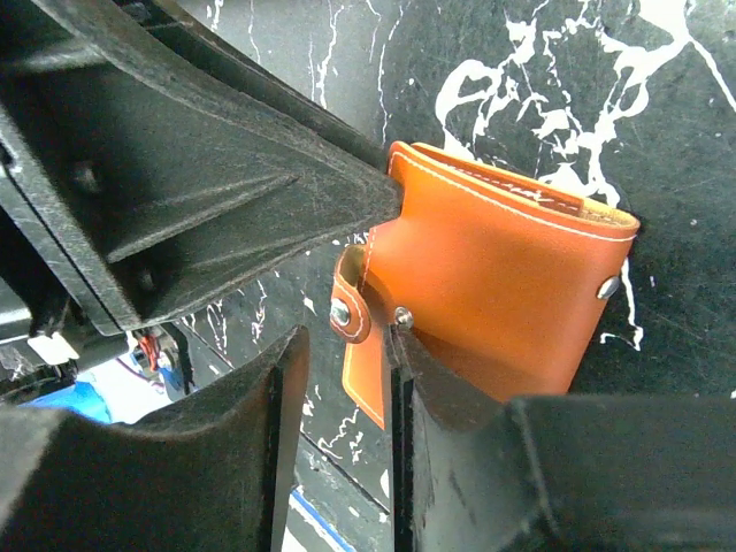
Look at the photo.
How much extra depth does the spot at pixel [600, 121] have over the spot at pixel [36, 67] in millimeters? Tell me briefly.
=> 29 mm behind.
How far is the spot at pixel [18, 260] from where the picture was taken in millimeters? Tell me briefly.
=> Depth: 93 mm.
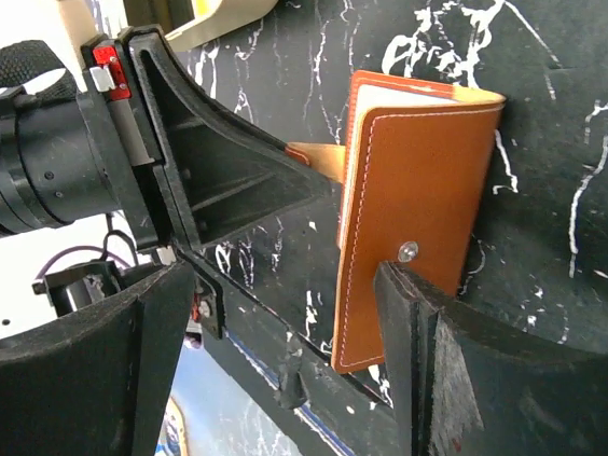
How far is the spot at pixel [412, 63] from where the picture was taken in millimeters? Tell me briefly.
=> Depth: 195 mm.
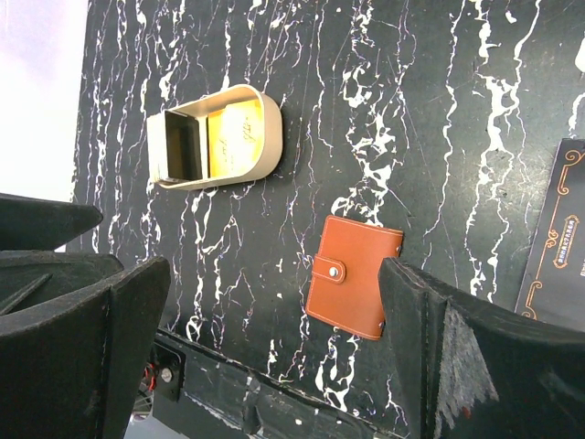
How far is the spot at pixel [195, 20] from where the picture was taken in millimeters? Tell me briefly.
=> Depth: 501 mm.
